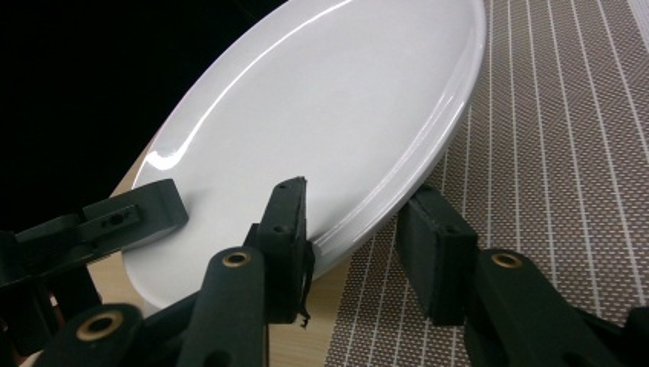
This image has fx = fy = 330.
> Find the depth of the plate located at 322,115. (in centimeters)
17.3 centimeters
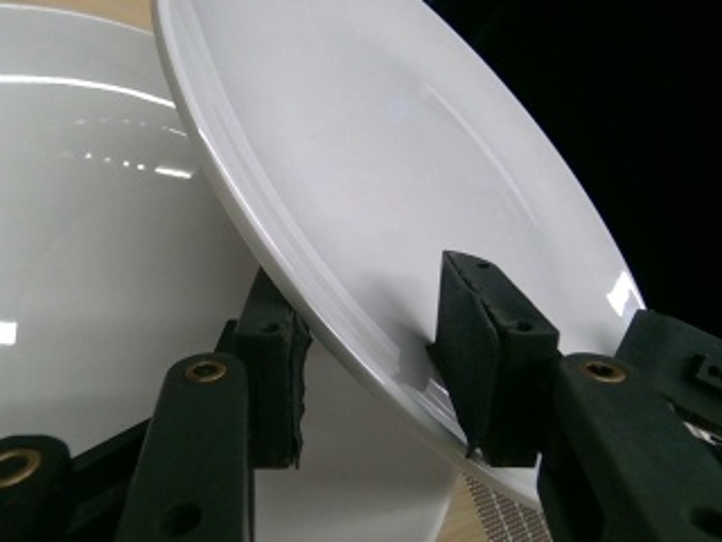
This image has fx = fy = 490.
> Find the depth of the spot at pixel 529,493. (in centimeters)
9.7 centimeters
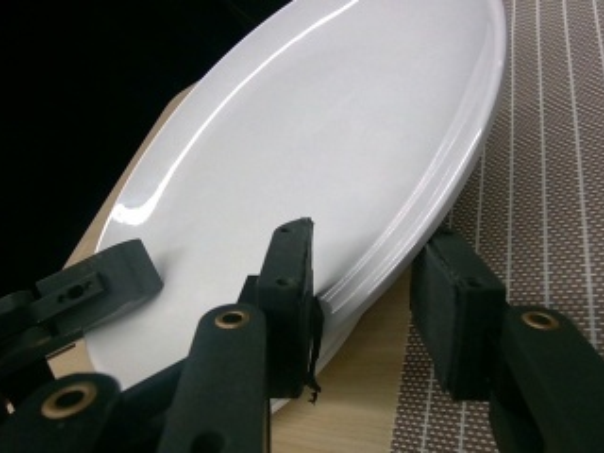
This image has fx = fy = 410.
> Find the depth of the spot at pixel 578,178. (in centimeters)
15.3 centimeters
